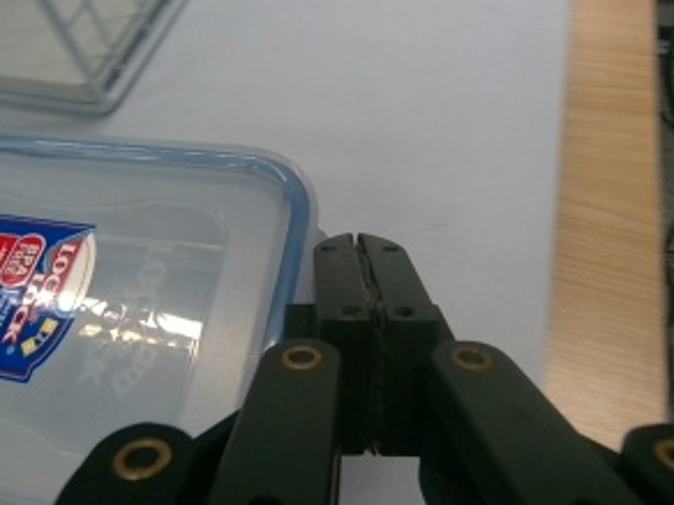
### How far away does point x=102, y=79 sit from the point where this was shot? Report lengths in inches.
7.8 in

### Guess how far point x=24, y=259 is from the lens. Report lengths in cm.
17.1 cm

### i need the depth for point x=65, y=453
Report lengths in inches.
5.6 in

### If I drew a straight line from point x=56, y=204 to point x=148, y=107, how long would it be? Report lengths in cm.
5.5 cm

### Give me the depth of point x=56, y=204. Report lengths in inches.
7.1 in

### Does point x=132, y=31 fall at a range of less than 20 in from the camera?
Yes

